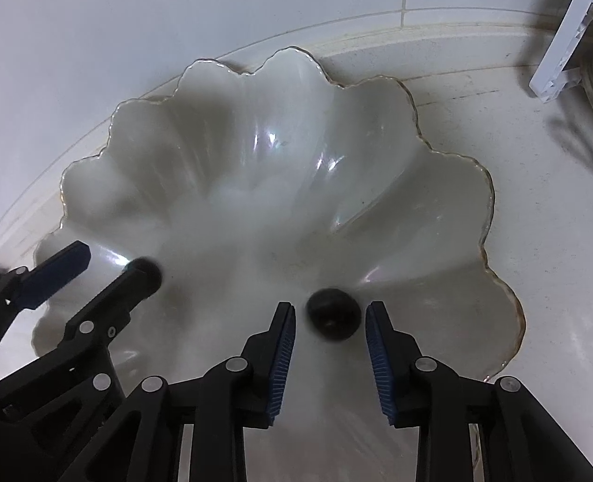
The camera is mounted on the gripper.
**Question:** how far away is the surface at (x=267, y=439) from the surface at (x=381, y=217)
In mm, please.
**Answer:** ~146 millimetres

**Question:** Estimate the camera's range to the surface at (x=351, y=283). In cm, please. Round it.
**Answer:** ~16 centimetres

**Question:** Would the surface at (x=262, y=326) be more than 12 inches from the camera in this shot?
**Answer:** No

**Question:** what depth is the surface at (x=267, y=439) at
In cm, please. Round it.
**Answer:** ~14 centimetres

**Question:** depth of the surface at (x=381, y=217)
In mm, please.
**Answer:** ~145 millimetres

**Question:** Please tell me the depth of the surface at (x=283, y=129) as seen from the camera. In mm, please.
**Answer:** ~161 millimetres

